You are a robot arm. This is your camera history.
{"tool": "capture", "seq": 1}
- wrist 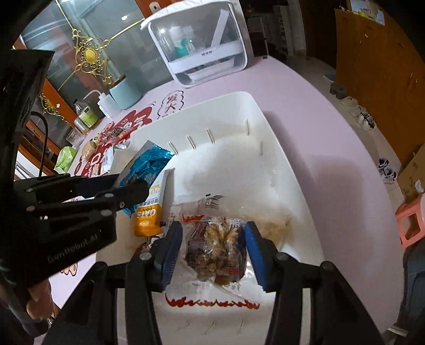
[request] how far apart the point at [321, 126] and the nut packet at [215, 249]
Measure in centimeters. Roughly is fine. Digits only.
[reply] 30
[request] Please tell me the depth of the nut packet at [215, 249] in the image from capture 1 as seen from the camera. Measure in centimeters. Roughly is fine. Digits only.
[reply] 10
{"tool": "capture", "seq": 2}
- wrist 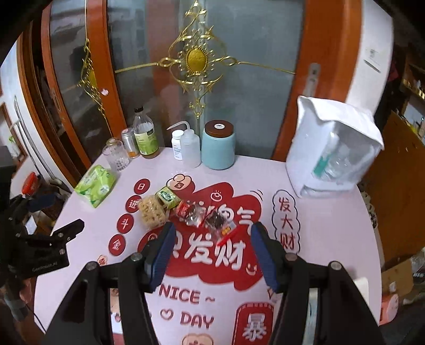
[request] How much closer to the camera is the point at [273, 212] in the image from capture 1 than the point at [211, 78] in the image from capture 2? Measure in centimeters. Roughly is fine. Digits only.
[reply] 22
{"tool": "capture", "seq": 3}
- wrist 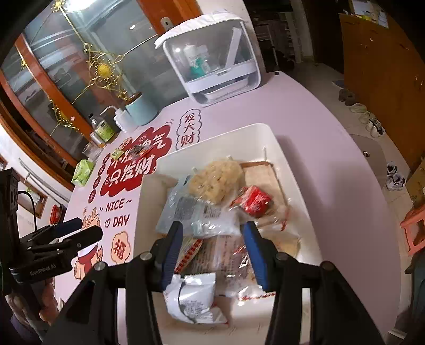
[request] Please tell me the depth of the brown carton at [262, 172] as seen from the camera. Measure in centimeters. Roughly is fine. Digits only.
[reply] 28
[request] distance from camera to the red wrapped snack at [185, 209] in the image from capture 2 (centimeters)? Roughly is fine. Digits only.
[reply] 40
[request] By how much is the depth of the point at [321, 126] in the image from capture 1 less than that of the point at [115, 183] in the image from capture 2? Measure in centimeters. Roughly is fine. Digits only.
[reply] 24
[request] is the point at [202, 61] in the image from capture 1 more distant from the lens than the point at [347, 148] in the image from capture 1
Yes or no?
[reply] yes
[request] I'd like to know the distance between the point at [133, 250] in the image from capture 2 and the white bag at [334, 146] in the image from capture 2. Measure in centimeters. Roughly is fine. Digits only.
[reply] 59
